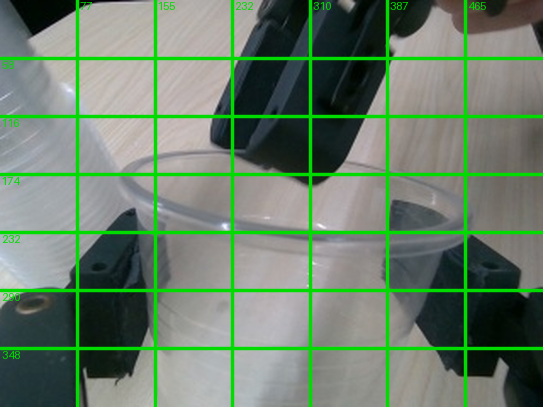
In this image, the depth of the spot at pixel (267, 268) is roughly 60 mm.
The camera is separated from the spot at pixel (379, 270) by 65 mm.
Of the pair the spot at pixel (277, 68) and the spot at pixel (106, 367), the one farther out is the spot at pixel (277, 68).
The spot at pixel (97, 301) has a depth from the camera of 66 mm.
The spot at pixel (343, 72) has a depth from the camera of 90 mm.
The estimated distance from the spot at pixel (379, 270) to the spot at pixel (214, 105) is 263 mm.
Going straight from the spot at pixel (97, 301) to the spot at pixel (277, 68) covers 85 mm.
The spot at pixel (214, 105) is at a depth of 302 mm.
